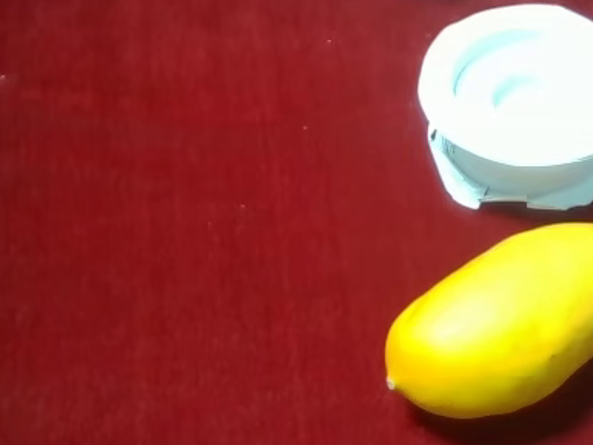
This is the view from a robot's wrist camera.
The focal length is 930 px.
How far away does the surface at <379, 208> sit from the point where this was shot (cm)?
43cm
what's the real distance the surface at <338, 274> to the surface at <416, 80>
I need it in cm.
12cm
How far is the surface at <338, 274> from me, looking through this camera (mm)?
414mm
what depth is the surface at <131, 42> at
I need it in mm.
503mm
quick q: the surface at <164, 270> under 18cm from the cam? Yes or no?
no
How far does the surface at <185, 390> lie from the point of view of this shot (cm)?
39cm
